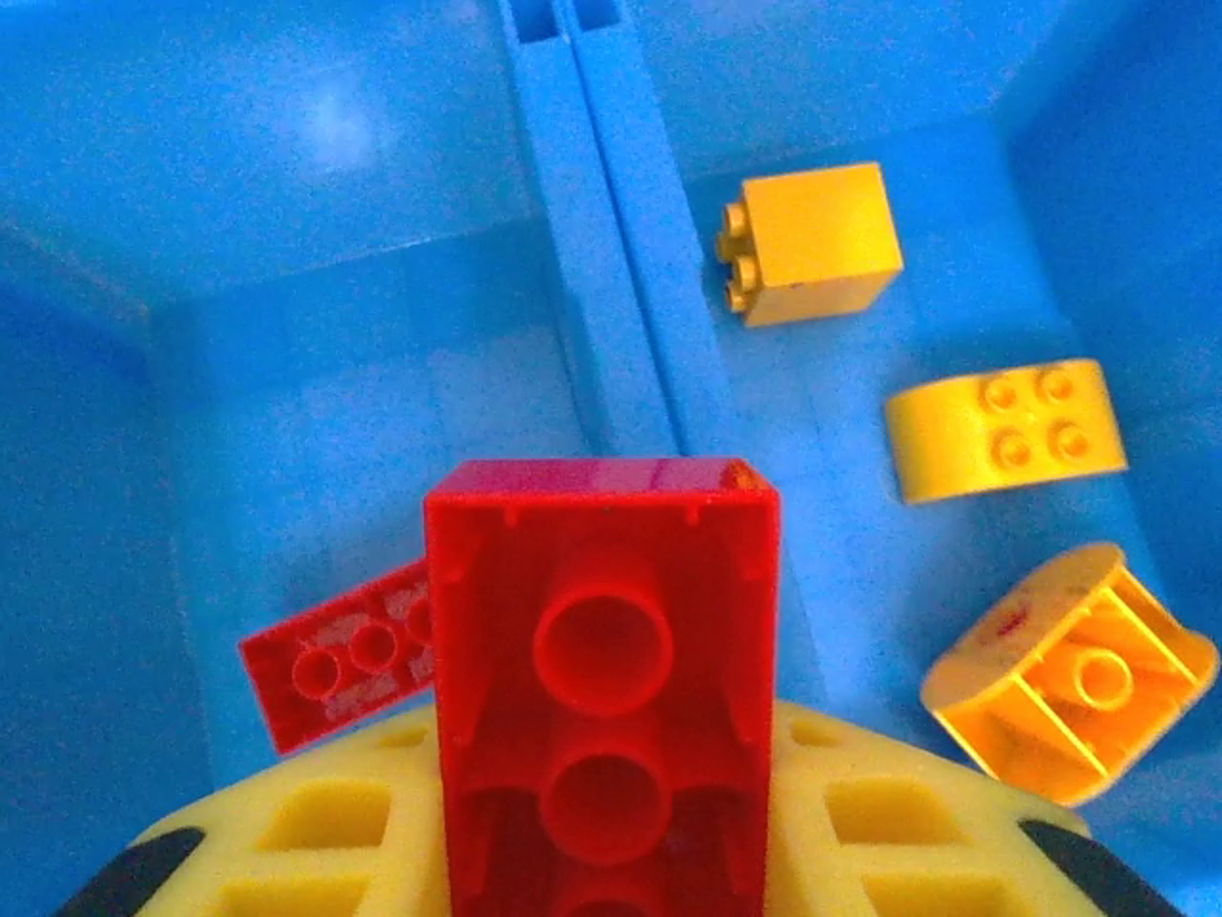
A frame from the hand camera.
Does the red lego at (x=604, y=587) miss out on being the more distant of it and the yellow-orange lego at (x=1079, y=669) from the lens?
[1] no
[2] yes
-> 2
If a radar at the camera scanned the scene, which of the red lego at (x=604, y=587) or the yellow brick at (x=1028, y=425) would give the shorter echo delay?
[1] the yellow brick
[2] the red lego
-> 2
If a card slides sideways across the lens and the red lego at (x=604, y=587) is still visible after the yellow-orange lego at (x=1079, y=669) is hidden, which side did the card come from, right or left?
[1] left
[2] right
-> 2
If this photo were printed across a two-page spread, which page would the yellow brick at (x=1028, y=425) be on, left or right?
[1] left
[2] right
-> 2
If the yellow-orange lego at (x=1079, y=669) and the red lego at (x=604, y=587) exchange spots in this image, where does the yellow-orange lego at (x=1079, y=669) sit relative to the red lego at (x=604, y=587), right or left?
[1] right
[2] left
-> 2
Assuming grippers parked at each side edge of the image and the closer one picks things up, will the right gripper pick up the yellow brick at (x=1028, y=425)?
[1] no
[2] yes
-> 2
